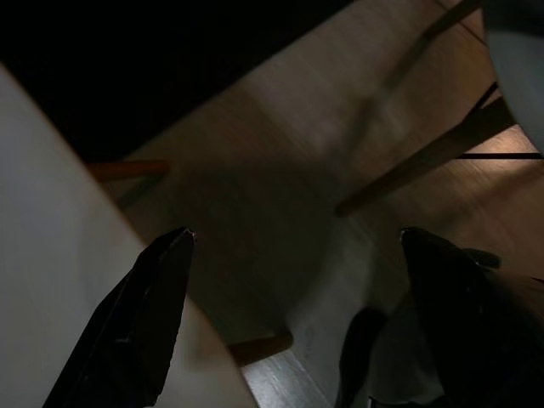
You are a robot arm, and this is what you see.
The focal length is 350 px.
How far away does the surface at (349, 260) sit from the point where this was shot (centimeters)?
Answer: 61.4 centimeters
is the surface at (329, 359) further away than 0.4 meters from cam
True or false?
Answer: True
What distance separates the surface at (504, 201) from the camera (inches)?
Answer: 23.8 inches
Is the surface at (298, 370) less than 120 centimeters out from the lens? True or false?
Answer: True
